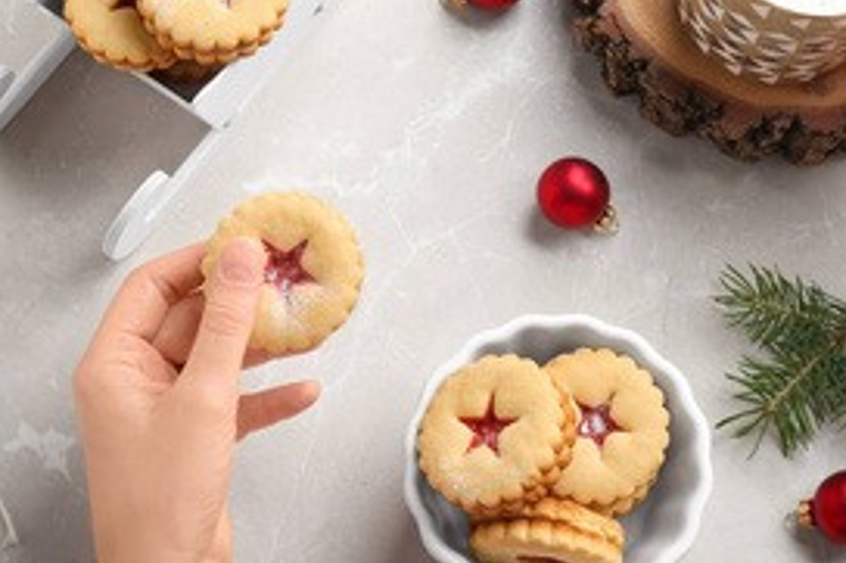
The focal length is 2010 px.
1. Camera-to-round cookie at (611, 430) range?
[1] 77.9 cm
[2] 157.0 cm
1
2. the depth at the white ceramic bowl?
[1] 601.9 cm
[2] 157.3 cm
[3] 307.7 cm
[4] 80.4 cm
4
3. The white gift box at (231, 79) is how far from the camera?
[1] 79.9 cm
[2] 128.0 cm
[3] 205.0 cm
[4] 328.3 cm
1
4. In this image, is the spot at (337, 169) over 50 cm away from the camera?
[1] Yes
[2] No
1
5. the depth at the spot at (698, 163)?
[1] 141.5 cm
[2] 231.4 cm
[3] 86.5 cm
3
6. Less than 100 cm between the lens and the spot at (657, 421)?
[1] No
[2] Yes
2
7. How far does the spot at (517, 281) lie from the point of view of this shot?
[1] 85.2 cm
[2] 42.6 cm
1
